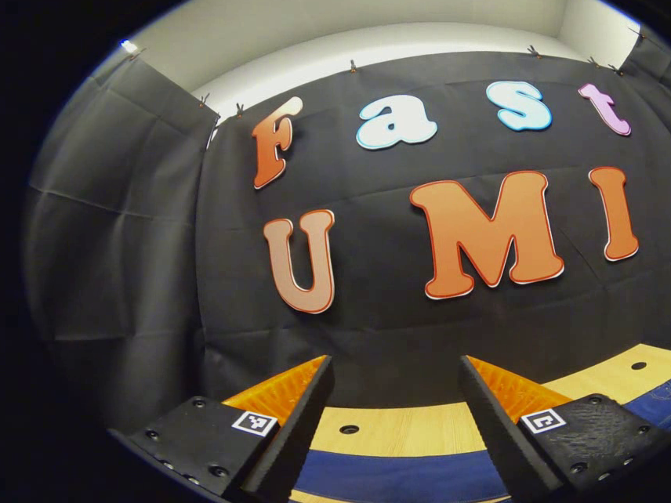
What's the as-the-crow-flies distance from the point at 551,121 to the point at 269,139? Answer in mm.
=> Approx. 1059 mm.
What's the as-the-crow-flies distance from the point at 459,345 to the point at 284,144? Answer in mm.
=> Approx. 985 mm.
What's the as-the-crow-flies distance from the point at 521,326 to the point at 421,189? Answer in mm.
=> Approx. 530 mm.
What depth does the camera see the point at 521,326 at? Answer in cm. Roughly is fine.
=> Approx. 53 cm.
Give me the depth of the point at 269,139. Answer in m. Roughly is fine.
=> Approx. 0.94 m.
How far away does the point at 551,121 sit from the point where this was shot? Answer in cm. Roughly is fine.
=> Approx. 46 cm.
